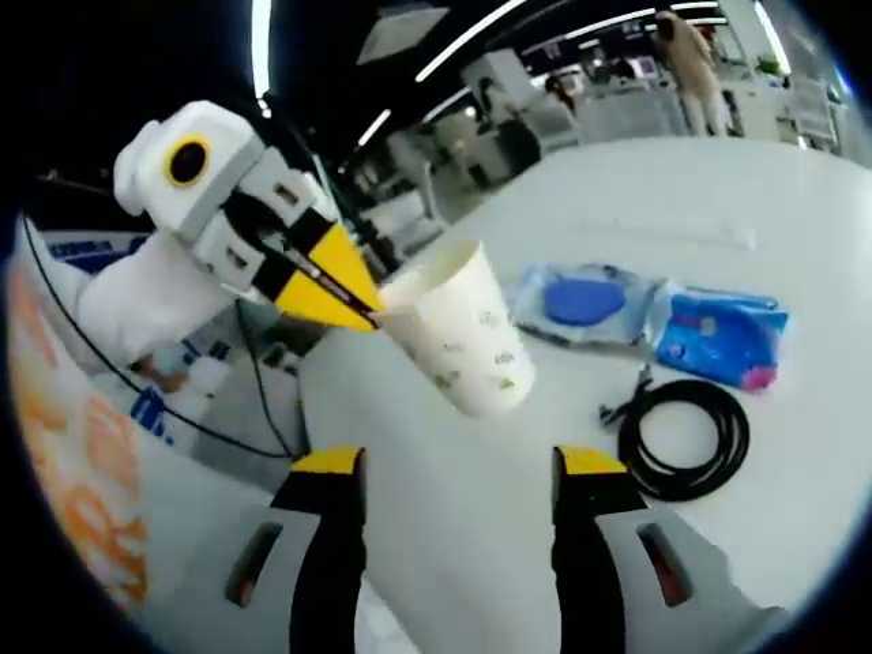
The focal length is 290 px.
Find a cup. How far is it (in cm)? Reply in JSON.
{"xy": [446, 312], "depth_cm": 11.4}
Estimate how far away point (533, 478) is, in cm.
20.3
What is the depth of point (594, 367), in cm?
25.2
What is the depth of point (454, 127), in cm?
373.2
